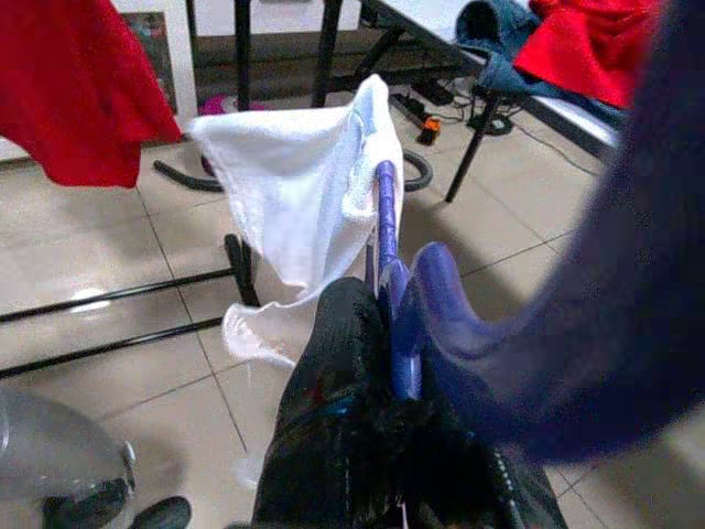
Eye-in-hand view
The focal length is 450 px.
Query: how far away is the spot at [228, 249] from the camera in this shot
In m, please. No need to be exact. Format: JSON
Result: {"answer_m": 1.15}
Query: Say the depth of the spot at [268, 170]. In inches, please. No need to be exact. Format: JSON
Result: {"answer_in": 8}
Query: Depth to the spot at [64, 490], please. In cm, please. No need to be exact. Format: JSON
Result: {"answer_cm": 39}
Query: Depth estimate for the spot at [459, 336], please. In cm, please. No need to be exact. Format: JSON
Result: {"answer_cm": 6}
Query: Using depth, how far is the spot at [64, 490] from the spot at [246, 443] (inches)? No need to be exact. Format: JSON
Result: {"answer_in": 19}
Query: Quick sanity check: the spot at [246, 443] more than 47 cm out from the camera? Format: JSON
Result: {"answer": true}
